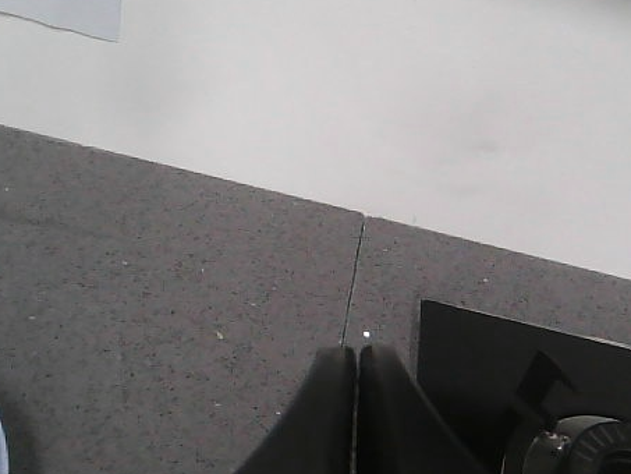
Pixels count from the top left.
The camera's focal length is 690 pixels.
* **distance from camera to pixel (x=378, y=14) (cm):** 53.2
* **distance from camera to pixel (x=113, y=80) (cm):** 61.0
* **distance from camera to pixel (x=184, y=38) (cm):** 57.3
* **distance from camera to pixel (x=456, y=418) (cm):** 48.2
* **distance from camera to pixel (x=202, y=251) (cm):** 57.7
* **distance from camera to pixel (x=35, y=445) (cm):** 42.2
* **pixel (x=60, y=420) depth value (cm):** 43.8
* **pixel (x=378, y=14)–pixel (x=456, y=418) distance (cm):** 31.0
